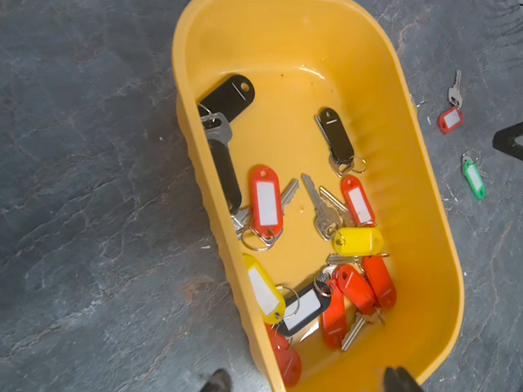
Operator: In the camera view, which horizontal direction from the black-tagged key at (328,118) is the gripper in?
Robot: left
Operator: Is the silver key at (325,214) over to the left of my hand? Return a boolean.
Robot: False
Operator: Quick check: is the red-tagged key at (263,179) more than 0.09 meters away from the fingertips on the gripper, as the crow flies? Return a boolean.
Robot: True
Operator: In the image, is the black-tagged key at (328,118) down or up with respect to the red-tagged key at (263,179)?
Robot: up
